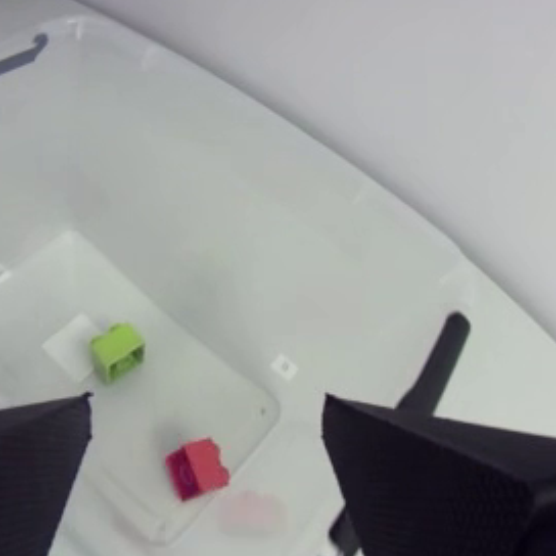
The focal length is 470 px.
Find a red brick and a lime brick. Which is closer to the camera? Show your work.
Red brick: pixel (197, 467), depth ≈ 25.3 cm
Lime brick: pixel (117, 352), depth ≈ 29.1 cm
Depths: 25.3 < 29.1
Closer to the camera: red brick
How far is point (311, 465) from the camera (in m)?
0.304
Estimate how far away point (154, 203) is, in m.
0.296
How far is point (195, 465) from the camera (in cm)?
25.3
